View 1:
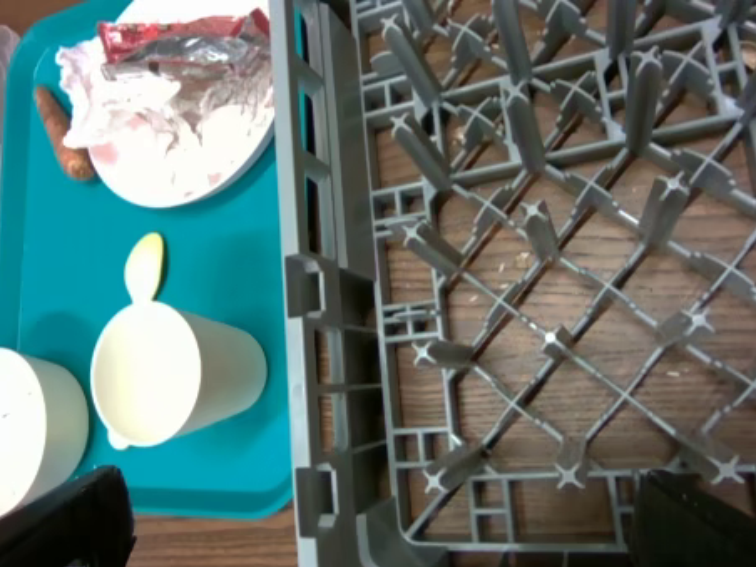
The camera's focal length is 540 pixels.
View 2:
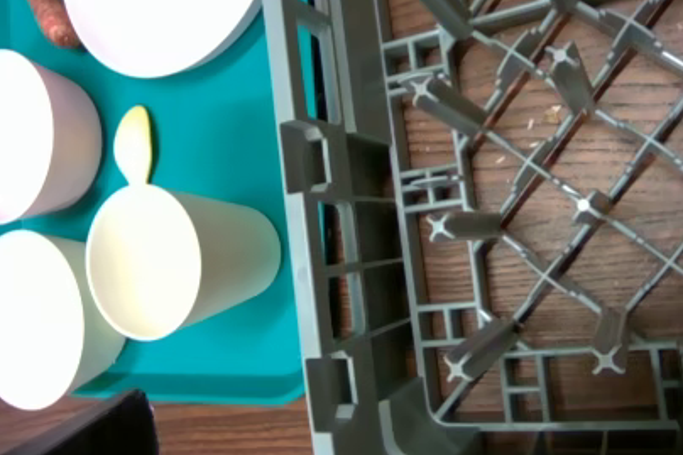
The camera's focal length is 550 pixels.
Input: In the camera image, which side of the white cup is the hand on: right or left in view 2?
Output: Right.
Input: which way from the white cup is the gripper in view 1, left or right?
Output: Right.
